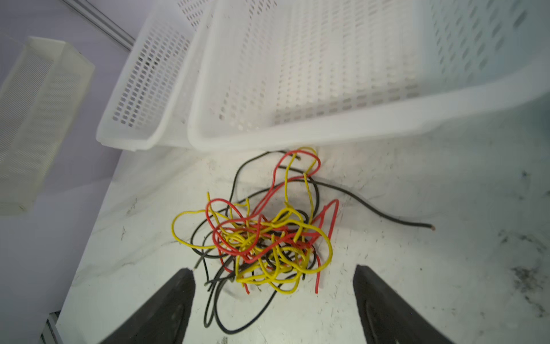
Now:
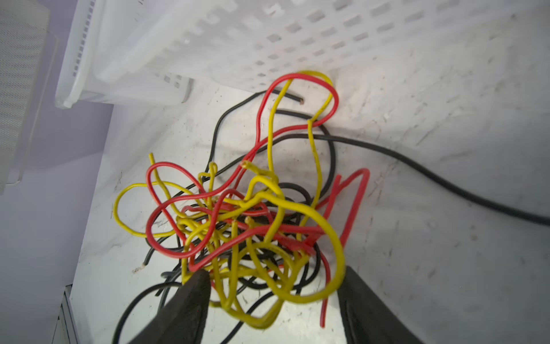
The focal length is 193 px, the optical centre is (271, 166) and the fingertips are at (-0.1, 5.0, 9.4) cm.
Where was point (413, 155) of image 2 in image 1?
[358, 195]
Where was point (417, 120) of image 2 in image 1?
[359, 178]
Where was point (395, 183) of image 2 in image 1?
[350, 209]
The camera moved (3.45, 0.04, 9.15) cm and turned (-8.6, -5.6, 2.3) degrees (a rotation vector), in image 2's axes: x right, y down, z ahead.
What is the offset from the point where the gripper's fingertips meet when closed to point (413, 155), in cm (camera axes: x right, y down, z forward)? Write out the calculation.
In image 1: (358, 195)
Lens distortion: small
Corrected for the turn = (358, 195) rotated by (8.6, 5.6, -2.3) degrees = (381, 162)
Shift in x = 381 - 413 = -32 px
Pixels from centre = 381 - 271 = 110 px
Depth = (focal length * move right - pixels from centre * move ahead) / shift = (193 * 3.45 - 110 * 9.15) / (-32) = (665.85 - 1006.5) / (-32) = -340.65 / (-32) = 10.6 cm
Right of the camera = (x - centre x) * depth / focal length = (413 - 271) * 10.6 / 193 = 7.8 cm
Down from the camera = (y - centre y) * depth / focal length = (155 - 166) * 10.6 / 193 = -0.6 cm
From the fingertips = (right, down, depth) - fingertips = (7.8, -0.6, 10.6) - (-0.1, 5.0, 9.4) = (7.9, -5.6, 1.2) cm
If I closed now, would that point be between the fingertips? no
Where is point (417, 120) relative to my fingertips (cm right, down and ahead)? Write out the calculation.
In image 1: (359, 178)
Lens distortion: small
Corrected for the turn = (359, 178) rotated by (8.6, 5.6, -2.3) degrees = (383, 145)
Shift in x = 383 - 417 = -34 px
Pixels from centre = 383 - 271 = 112 px
Depth = (focal length * move right - pixels from centre * move ahead) / shift = (193 * 3.45 - 112 * 9.15) / (-34) = (665.85 - 1024.8) / (-34) = -358.95 / (-34) = 10.6 cm
Right of the camera ~ 8.1 cm
Down from the camera ~ -2.3 cm
From the fingertips = (right, down, depth) - fingertips = (8.1, -2.3, 10.6) - (-0.1, 5.0, 9.4) = (8.2, -7.3, 1.2) cm
If I closed now, would that point be between the fingertips? no
